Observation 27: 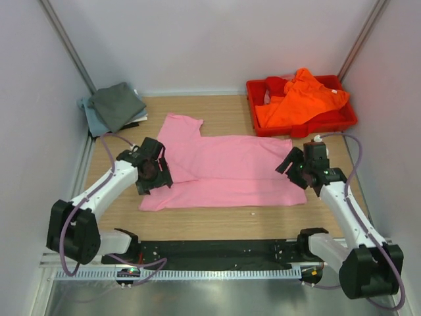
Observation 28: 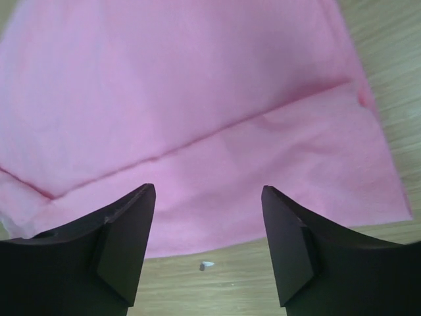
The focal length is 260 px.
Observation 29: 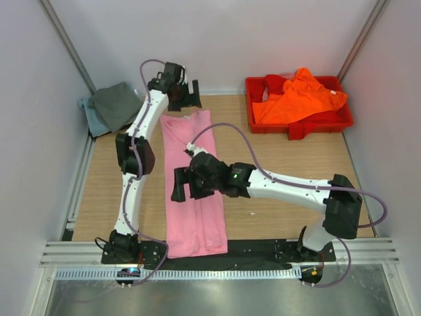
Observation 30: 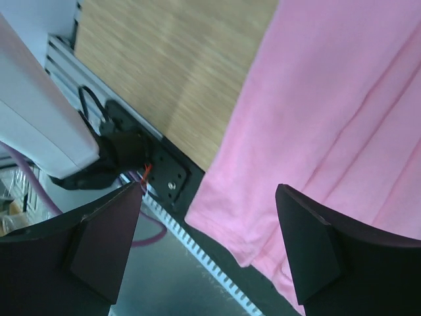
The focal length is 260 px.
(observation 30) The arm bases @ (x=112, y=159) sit 13.0 in from the camera.
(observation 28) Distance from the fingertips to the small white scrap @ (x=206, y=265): 7.3 in.
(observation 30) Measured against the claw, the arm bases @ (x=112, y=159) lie left.
